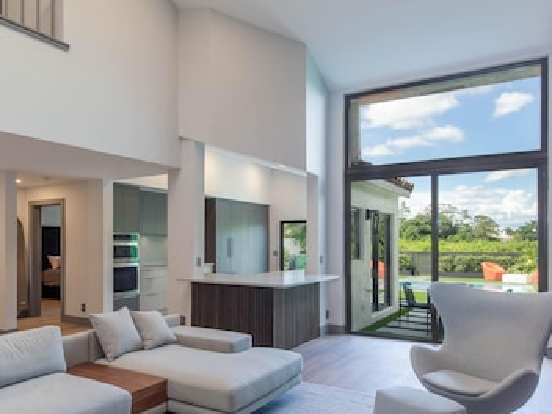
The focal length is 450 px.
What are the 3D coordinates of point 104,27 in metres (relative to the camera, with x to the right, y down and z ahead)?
(-1.82, -1.89, 4.68)

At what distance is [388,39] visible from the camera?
19.9ft

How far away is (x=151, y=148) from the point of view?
17.2ft

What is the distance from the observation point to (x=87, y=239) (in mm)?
6959

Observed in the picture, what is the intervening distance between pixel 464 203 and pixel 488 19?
2.19 m

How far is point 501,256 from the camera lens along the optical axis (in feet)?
20.8

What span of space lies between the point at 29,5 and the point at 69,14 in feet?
2.01

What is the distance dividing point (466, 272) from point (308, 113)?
295cm

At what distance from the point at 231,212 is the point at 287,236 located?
1932 millimetres

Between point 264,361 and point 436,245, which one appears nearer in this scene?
point 264,361

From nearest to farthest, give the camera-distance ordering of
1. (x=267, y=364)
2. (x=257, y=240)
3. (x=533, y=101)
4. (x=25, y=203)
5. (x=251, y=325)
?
1. (x=267, y=364)
2. (x=251, y=325)
3. (x=533, y=101)
4. (x=25, y=203)
5. (x=257, y=240)

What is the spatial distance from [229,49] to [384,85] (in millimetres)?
2440

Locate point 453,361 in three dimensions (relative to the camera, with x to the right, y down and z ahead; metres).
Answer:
(1.37, 1.25, 3.85)

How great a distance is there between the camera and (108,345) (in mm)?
3468

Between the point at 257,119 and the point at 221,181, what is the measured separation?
3.28 meters

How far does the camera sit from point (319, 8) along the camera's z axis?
563cm

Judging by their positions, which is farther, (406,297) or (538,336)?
(406,297)

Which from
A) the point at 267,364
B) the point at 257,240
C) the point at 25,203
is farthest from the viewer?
the point at 257,240

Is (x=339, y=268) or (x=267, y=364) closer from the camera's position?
(x=267, y=364)

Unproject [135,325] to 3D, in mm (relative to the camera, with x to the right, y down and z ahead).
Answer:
(-1264, 1064, 3829)

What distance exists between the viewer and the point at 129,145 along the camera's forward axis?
491 cm

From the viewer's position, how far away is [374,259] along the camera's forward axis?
7.29 meters

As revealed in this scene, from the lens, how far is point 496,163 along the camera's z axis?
6.45 meters
